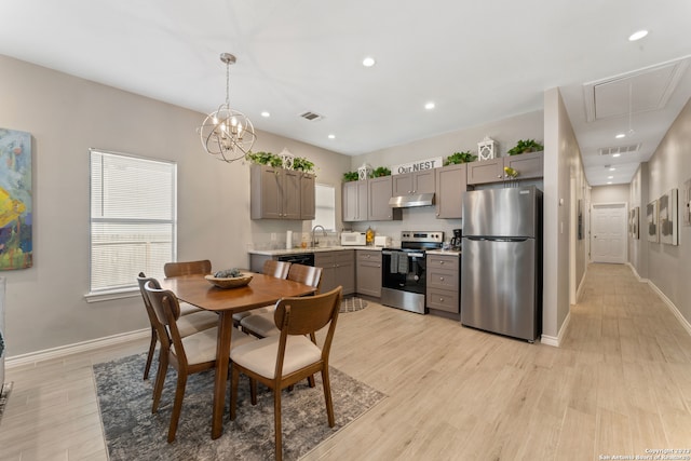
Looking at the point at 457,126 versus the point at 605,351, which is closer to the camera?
the point at 605,351

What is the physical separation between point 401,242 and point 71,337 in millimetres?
4518

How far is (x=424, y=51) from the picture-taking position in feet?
8.34

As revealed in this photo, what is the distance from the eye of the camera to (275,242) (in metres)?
4.74

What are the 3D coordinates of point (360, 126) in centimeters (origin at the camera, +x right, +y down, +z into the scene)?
(23, -160, 442)

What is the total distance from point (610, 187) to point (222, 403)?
41.6 ft

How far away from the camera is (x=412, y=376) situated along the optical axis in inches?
96.0

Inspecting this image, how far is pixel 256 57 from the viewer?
104 inches

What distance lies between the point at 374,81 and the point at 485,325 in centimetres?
308

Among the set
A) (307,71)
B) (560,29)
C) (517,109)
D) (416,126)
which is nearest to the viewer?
(560,29)

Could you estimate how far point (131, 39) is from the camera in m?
2.39

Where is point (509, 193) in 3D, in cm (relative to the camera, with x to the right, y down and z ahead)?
(181, -41, 317)

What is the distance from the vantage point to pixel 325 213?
5.59 metres

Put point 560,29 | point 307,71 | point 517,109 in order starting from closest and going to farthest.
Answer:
1. point 560,29
2. point 307,71
3. point 517,109

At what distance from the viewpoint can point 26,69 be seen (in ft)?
8.89

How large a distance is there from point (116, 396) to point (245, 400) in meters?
0.99

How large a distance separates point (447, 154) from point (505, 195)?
1718 millimetres

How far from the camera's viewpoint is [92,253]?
307 cm

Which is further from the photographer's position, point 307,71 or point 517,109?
point 517,109

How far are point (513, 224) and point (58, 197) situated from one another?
15.6ft

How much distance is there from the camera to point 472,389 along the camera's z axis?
2.25 metres

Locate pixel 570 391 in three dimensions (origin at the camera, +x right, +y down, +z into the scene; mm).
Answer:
(1734, 1239, 2201)

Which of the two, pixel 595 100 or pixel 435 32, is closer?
pixel 435 32
